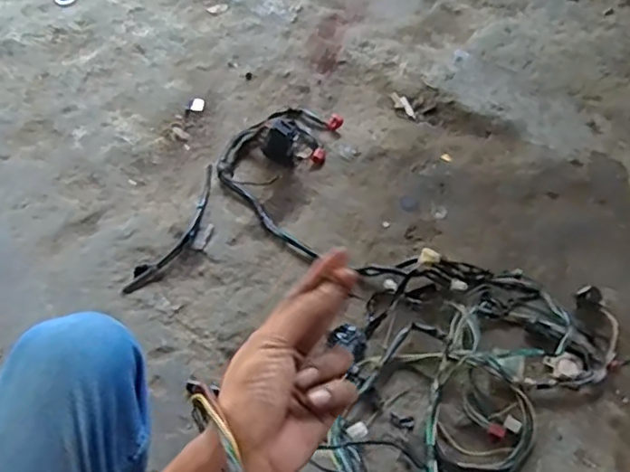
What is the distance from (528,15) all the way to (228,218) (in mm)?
839

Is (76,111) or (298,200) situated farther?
(76,111)

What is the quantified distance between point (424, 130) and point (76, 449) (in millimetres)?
901

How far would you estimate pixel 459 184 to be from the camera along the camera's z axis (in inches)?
42.36

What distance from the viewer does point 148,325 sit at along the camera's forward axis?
89.7 centimetres

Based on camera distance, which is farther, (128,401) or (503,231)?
(503,231)

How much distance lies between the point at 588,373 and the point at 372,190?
0.450 metres

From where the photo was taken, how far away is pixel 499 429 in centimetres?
80.8

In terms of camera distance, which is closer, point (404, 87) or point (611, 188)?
point (611, 188)

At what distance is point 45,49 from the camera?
1276mm

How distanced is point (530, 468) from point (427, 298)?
27.7 centimetres

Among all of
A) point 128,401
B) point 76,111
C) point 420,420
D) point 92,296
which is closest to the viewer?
point 128,401

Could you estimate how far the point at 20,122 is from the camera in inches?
45.20

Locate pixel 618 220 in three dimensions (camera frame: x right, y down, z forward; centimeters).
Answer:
(51.3, -2.7, 102.8)

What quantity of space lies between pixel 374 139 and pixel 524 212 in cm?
30.4

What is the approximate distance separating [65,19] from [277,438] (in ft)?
4.123

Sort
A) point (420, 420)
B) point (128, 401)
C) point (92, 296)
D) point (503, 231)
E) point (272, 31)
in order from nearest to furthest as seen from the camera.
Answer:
point (128, 401) → point (420, 420) → point (92, 296) → point (503, 231) → point (272, 31)

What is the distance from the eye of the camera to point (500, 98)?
3.895 ft

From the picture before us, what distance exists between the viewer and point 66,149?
1.112 m

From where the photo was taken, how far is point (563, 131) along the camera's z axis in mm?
1138

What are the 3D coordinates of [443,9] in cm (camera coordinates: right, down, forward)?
(29.5, -51.8, 139.2)

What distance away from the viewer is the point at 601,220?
1.027m

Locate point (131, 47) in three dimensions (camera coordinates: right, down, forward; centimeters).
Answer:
(-38.5, -39.6, 127.7)
